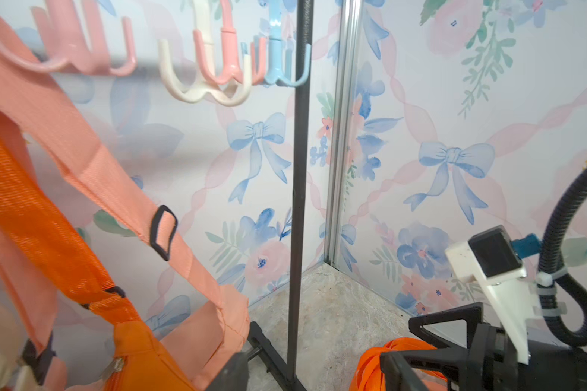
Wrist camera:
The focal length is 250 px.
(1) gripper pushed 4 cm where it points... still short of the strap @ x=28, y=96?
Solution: yep
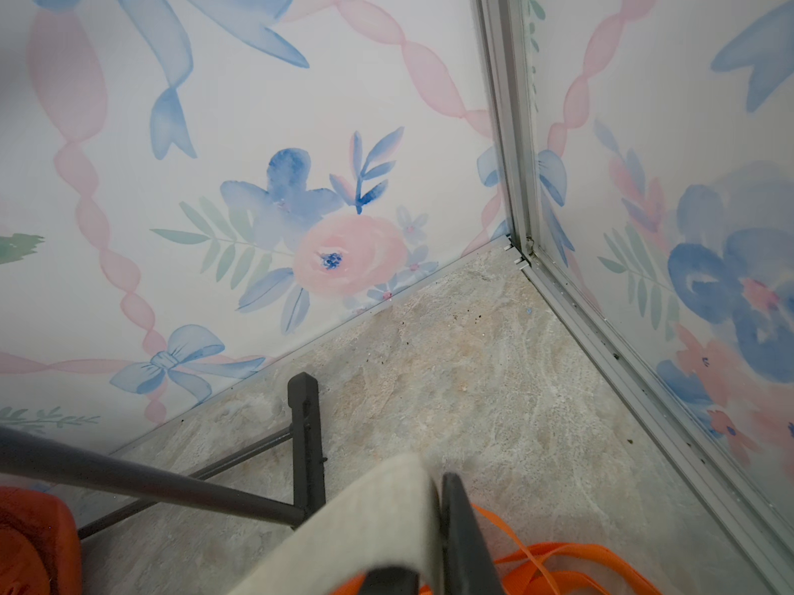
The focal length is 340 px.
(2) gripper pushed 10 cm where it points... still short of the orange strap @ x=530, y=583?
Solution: nope
